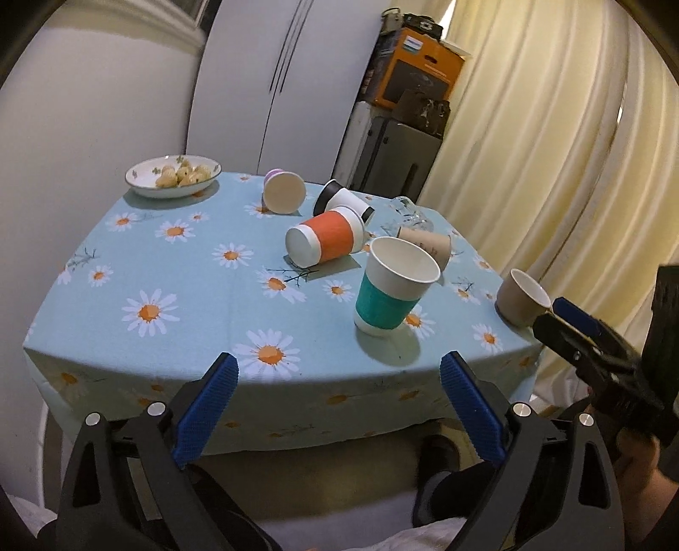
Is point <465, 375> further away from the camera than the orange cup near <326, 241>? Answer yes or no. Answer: No.
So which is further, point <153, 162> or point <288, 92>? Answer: point <288, 92>
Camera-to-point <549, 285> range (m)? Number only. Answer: 0.770
